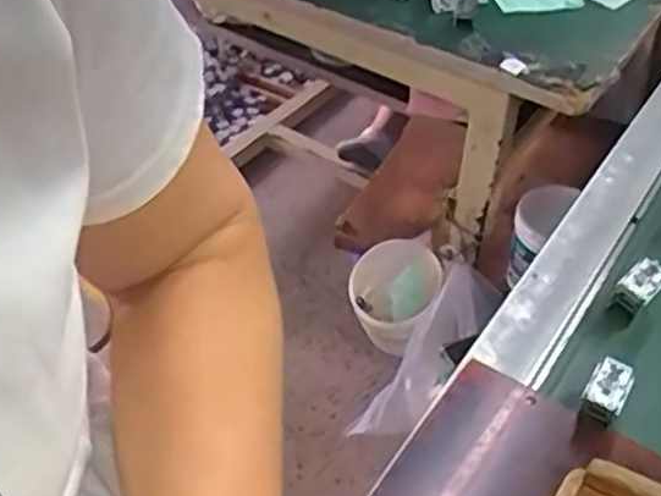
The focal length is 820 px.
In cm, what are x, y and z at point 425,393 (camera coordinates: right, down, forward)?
(11.6, 17.7, 99.1)

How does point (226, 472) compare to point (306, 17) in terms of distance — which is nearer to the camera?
point (226, 472)

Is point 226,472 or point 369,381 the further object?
point 369,381

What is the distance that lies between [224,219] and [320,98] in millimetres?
1495

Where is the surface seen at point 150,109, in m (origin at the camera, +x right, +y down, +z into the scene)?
(-0.065, -0.050, 0.299)

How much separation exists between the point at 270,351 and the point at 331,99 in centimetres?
150.7

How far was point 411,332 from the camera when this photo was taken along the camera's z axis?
1041 mm

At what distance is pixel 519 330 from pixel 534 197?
1.643 ft

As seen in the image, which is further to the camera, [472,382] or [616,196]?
[616,196]

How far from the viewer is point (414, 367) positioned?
39.71 inches

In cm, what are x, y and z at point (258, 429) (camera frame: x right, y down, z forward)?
(-2.9, 7.3, 33.0)

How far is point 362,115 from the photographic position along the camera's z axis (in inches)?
78.54

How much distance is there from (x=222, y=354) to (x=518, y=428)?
0.268 m

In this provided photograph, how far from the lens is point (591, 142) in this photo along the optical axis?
4.235 ft

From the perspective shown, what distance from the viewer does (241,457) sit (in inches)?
12.56

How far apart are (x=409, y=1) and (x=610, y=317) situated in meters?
0.431

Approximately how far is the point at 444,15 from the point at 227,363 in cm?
60.4

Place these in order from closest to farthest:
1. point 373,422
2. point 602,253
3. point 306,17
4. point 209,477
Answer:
1. point 209,477
2. point 602,253
3. point 306,17
4. point 373,422

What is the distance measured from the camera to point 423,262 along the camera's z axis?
3.458 feet

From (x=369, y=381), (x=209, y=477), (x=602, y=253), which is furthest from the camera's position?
(x=369, y=381)

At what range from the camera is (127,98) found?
0.945 feet

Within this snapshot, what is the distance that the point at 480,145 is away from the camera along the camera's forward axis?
2.748ft

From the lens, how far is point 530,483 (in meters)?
0.500
